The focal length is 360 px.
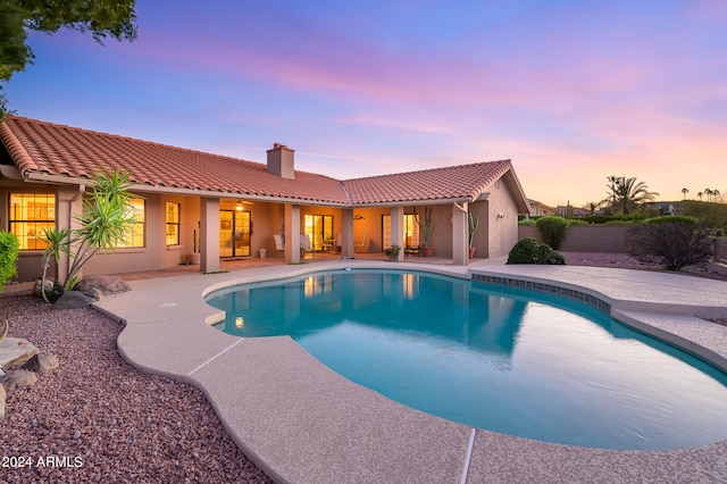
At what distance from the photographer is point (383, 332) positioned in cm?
707

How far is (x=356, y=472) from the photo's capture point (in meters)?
2.25

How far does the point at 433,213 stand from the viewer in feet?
63.3

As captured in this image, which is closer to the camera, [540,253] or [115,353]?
[115,353]

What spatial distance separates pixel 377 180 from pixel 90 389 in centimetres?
1931

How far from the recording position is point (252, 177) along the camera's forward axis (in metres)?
16.1

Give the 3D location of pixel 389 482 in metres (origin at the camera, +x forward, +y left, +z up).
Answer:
(2.16, -0.15, -1.44)

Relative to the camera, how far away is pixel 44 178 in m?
8.20

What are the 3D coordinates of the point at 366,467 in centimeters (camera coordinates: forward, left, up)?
(230, -2, -144)

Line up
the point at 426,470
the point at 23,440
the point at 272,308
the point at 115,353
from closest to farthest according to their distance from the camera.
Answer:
the point at 426,470 < the point at 23,440 < the point at 115,353 < the point at 272,308

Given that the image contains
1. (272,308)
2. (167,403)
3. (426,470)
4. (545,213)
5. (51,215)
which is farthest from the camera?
(545,213)

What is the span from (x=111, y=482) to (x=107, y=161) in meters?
11.2

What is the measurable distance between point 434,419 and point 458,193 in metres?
12.9

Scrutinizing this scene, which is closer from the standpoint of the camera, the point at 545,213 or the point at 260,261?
the point at 260,261

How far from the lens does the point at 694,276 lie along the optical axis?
1103 centimetres

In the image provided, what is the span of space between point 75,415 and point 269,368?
1.71 meters

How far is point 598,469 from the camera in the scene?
229cm

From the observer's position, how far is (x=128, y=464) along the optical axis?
247 centimetres

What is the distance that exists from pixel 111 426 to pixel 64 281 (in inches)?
300

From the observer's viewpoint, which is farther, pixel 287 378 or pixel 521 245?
pixel 521 245

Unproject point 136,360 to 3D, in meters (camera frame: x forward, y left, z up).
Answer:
(4.25, 2.68, -1.40)

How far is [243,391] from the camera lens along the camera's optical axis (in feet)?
11.3

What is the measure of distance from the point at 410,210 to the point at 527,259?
7325 millimetres
